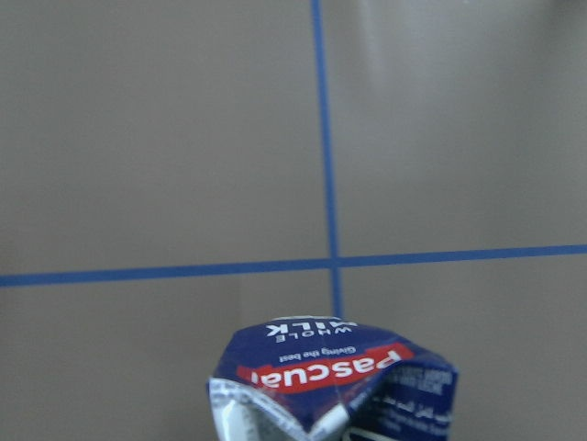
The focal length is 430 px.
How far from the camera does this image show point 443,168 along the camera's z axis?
0.458 meters

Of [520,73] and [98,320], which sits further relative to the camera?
[520,73]

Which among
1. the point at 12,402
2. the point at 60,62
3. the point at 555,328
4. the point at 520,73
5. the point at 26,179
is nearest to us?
the point at 12,402

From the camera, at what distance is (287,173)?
1.370 ft

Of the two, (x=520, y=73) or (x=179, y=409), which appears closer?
(x=179, y=409)

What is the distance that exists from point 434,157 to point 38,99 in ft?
1.276

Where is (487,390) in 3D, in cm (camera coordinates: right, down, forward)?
(19.0, 16.5, 41.8)

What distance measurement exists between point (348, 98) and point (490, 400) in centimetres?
33.4

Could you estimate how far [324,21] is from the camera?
1.519 ft

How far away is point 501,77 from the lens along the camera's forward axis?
499mm

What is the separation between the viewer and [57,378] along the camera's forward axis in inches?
13.38

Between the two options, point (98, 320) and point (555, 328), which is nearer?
point (98, 320)

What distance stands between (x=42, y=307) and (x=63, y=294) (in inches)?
0.72

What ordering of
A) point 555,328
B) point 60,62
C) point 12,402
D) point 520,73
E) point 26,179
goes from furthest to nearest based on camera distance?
point 520,73, point 555,328, point 60,62, point 26,179, point 12,402

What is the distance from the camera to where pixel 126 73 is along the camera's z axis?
0.404 meters

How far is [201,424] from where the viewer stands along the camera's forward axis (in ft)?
1.166

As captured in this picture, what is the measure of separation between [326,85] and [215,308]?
252 millimetres

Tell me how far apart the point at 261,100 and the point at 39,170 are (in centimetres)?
21.1

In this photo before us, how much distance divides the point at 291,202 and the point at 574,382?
13.74 inches

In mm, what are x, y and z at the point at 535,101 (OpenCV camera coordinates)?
(285, -143, 503)

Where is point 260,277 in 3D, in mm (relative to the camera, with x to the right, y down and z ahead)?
(-31, 50, 391)

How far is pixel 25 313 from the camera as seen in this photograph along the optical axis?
0.344 m

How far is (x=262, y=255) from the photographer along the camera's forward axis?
396 millimetres
